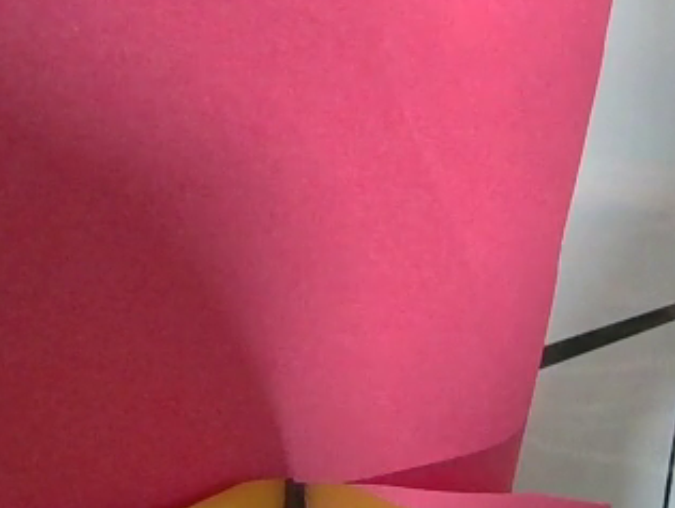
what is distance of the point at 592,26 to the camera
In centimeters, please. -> It's 13.6 cm away.
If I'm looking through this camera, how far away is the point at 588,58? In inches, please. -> It's roughly 5.4 in from the lens.
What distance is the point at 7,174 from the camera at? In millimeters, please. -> About 65 mm from the camera.
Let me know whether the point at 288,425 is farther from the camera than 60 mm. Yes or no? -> Yes
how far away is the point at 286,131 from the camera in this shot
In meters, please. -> Roughly 0.088 m.
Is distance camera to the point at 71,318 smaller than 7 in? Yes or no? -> Yes
